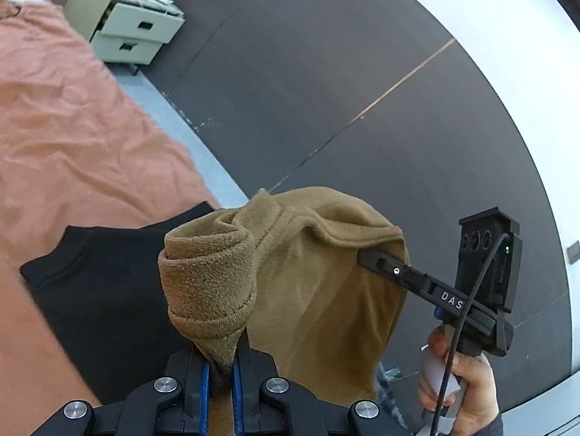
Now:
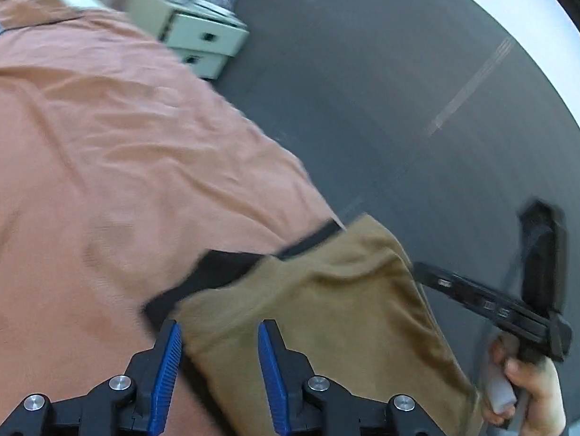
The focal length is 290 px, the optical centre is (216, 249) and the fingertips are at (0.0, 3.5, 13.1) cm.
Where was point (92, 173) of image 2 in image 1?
[0, 167]
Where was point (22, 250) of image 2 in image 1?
out of view
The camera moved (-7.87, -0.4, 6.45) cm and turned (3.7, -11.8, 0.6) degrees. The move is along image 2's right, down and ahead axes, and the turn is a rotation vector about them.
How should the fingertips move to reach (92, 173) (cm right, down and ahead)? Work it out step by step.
Same point in image 1: (0, 167)
Lens distortion: too large to triangulate
Depth ≈ 23.2 cm
Right of the camera ≈ -10.8 cm
Down from the camera ≈ -6.7 cm
Offset = (right, down, depth) − fingertips = (-10.8, -6.7, 23.2) − (0.0, 3.5, 13.1) = (-10.8, -10.2, 10.1) cm
Would closing now pinch that exact spot? no
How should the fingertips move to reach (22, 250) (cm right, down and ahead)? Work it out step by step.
Same point in image 1: out of view, so can't triangulate
Depth ≈ 17.3 cm
Right of the camera ≈ -13.7 cm
Down from the camera ≈ 0.1 cm
Offset = (right, down, depth) − fingertips = (-13.7, 0.1, 17.3) − (0.0, 3.5, 13.1) = (-13.7, -3.4, 4.2) cm
Would closing now pinch that exact spot? no
